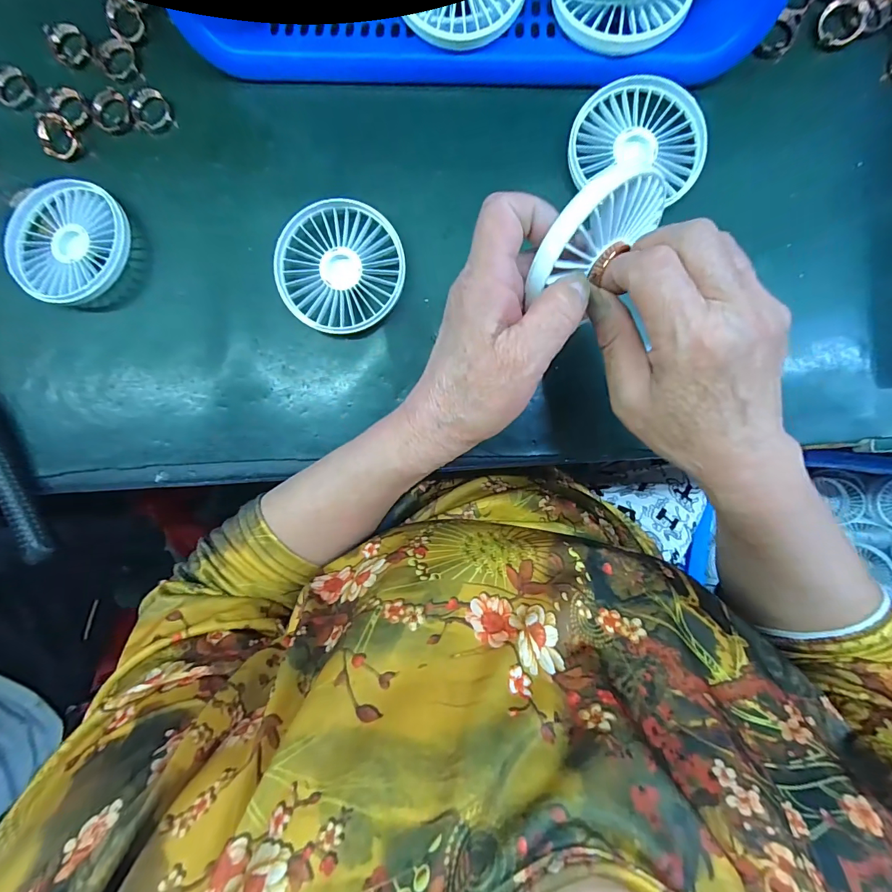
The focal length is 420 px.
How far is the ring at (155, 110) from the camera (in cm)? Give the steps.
Edges: (151, 87), (151, 134)
True span ~ 3.4 cm
Apparent span = 134 - 87 = 47 px
Depth = focal length * true span / apparent span = 420 * 3.4 / 47 = 30.4 cm
